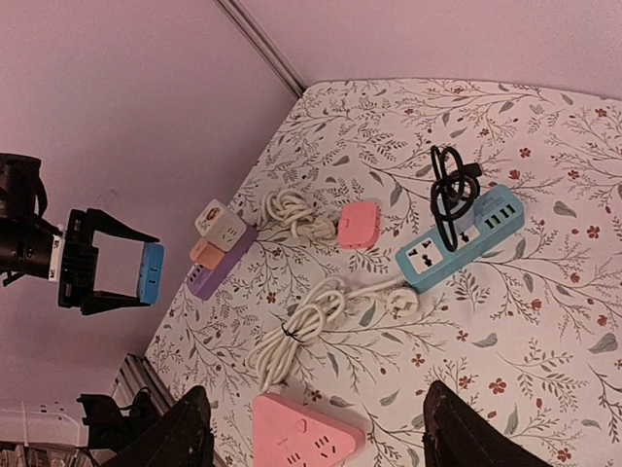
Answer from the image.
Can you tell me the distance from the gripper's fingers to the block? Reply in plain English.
The straight-line distance between the gripper tips and the block is 274mm.
